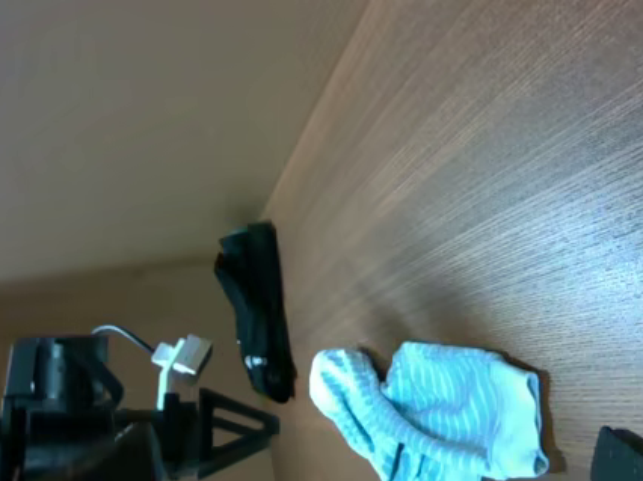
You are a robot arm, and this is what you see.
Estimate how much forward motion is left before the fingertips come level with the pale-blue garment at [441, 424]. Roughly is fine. Approx. 21 cm
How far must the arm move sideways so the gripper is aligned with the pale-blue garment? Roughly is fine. Right: 4 cm
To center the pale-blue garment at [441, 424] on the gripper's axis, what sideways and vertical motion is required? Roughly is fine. Right: 4 cm / down: 19 cm
